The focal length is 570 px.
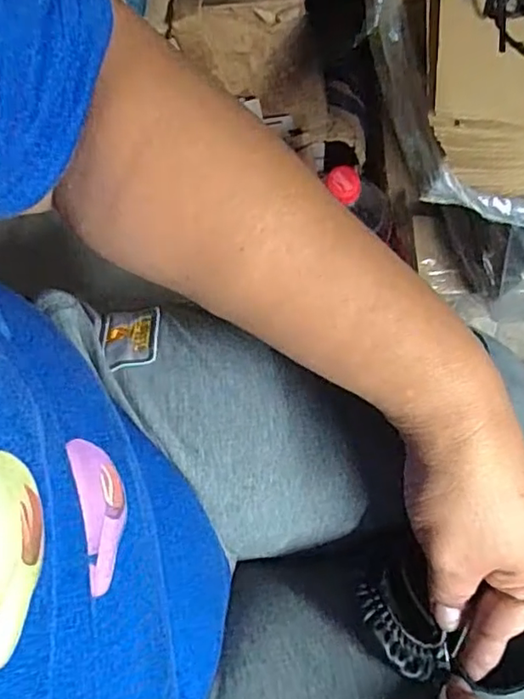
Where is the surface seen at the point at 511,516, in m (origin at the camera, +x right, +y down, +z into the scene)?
(0.098, 0.066, 0.217)

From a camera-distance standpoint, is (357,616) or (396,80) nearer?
(357,616)

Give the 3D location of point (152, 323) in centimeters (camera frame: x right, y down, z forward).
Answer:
(-6.1, -1.5, 33.6)

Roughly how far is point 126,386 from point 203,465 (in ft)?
0.193

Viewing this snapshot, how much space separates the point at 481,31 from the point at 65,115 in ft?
0.836

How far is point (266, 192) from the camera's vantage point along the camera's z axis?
0.685ft

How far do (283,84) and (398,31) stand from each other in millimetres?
189

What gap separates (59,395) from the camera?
0.218m

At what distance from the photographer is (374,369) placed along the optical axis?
0.712 feet

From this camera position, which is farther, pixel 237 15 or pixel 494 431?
pixel 237 15

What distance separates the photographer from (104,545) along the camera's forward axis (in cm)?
20.1

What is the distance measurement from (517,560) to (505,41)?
0.286 metres

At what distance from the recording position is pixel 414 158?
0.359 metres

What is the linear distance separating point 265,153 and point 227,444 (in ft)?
0.514

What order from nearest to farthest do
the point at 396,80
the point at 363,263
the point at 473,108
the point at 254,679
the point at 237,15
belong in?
the point at 363,263 → the point at 254,679 → the point at 473,108 → the point at 396,80 → the point at 237,15

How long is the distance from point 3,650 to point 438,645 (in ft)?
0.687

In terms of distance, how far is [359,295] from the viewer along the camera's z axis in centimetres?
21.0

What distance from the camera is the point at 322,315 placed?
0.700 ft

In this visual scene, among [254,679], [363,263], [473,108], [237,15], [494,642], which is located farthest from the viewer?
[237,15]

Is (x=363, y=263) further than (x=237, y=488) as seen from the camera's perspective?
No

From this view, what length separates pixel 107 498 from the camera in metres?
0.212

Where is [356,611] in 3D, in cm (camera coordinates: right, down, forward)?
(5.0, 13.8, 29.7)

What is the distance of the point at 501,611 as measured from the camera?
0.239 m
